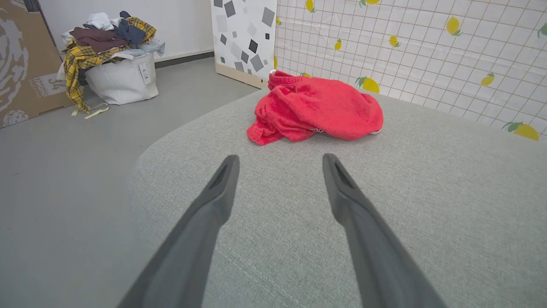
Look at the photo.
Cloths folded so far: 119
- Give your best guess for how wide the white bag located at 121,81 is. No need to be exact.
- 21 cm.
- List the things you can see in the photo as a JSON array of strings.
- ["red cloth", "grey surface", "two gripper fingers", "white bag", "pile of clothes", "cardboard box", "white panel with grey and black squares", "tiled wall covering with lemon pattern", "grey floor"]
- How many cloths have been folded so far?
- 119 cloths
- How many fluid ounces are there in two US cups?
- 16 fluid ounces
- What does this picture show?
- A gripper's two dark fingers reach over a grey surface with a crumpled red cloth on it, while a white bag heaped with clothes stands on the floor in the background.
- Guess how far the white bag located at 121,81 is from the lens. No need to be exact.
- 101 cm.
